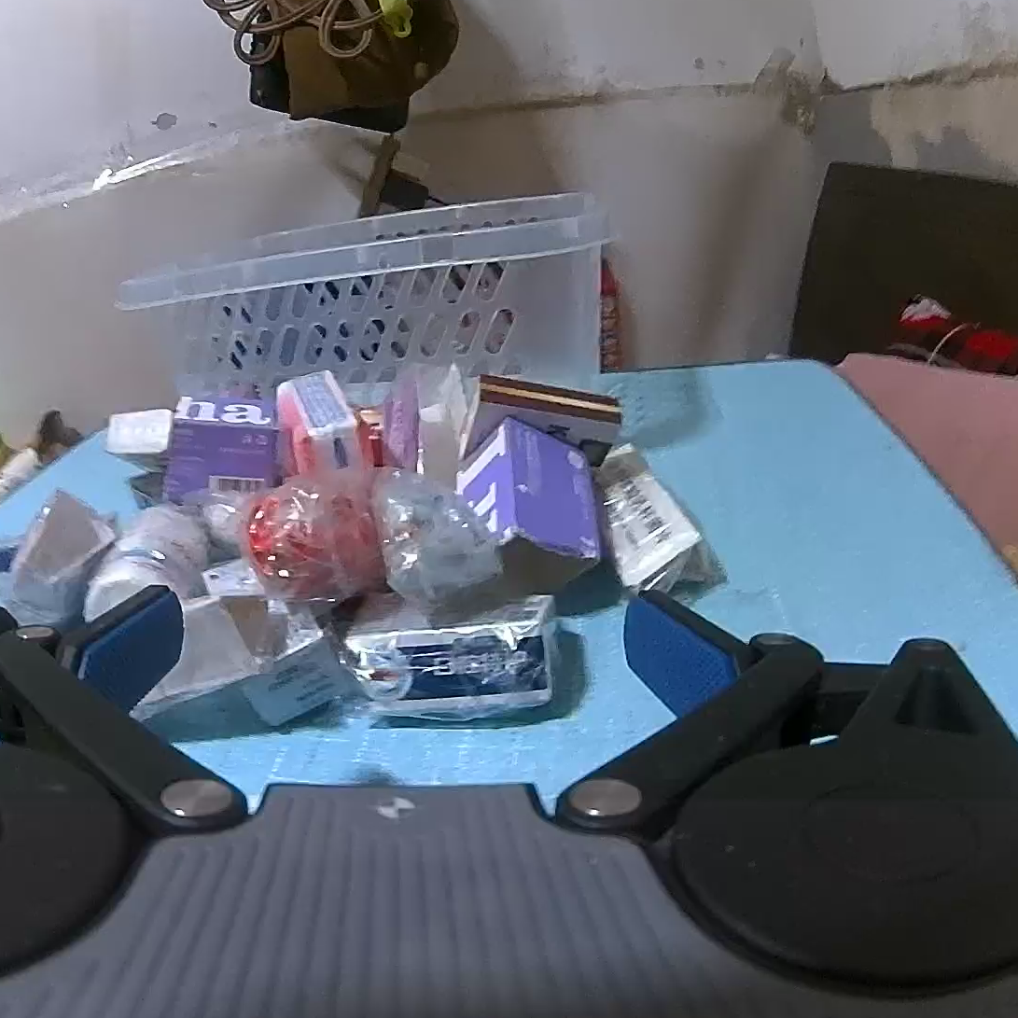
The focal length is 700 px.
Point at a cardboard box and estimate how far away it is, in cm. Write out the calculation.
Position in the image: (530, 486)
Edges: (497, 427), (574, 577)
Apparent span = √((574 − 497)² + (577 − 427)²) = 169 px
Actual span ≈ 6.2 cm
Distance from the camera = focal length × actual span ÷ apparent span = 700 × 6.2 ÷ 169 = 25.7 cm
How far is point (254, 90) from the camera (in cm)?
82.1
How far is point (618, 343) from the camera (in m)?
1.17
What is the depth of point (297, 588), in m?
0.21
